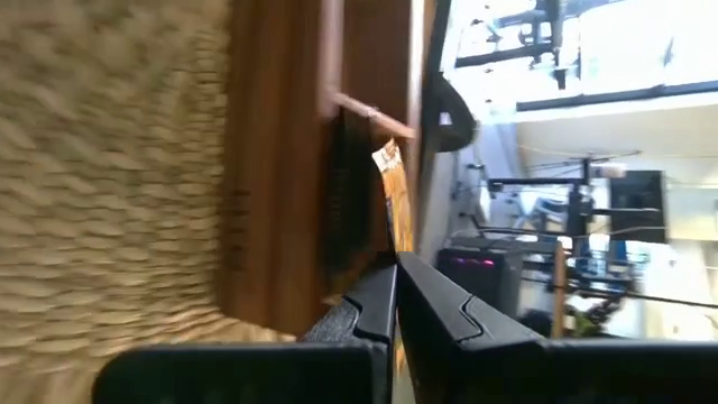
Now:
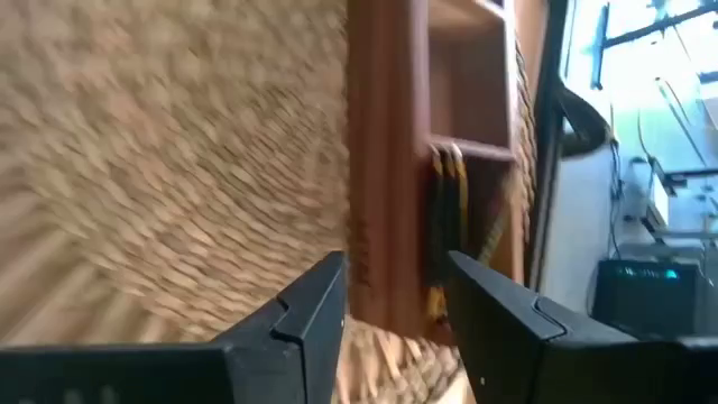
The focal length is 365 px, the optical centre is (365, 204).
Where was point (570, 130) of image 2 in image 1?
[446, 123]
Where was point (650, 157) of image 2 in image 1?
[479, 165]
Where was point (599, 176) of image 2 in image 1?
[444, 177]
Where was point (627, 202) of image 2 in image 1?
[462, 201]
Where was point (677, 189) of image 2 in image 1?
[495, 192]
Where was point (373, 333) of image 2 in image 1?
[243, 331]
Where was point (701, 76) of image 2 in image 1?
[518, 105]
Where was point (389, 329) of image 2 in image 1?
[268, 326]
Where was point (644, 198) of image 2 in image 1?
[473, 198]
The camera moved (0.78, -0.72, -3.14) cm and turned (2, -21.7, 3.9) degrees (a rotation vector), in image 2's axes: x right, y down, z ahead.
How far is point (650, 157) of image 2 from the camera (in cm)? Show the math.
Match in image 1: (479, 165)
Lens distortion: small
Without the rotation = (479, 165) rotated by (-2, 21.7, -3.9) degrees = (656, 156)
Disparity in x = 656 - 650 = 6 px, too small to triangulate
Estimated depth ≈ 284.6 cm
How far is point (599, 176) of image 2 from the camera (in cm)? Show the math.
Match in image 1: (444, 177)
Lens distortion: small
Without the rotation = (444, 177) rotated by (-2, 21.7, -3.9) degrees = (608, 175)
Disparity in x = 608 - 599 = 9 px, too small to triangulate
Estimated depth ≈ 242.2 cm
